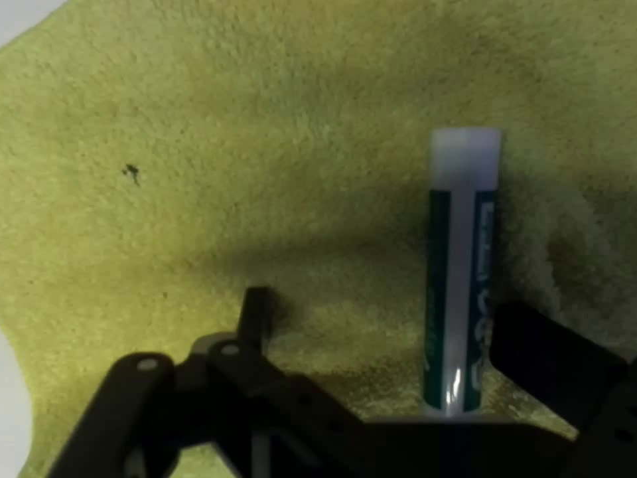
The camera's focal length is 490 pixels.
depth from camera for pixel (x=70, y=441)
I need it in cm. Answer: Approx. 8.6 cm
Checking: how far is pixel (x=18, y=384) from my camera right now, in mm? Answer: Approx. 182 mm
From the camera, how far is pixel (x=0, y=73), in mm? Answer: Approx. 156 mm
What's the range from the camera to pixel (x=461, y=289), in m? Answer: Approx. 0.137 m
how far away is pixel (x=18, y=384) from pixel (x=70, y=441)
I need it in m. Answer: Approx. 0.120 m
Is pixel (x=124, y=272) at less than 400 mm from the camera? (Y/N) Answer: Y
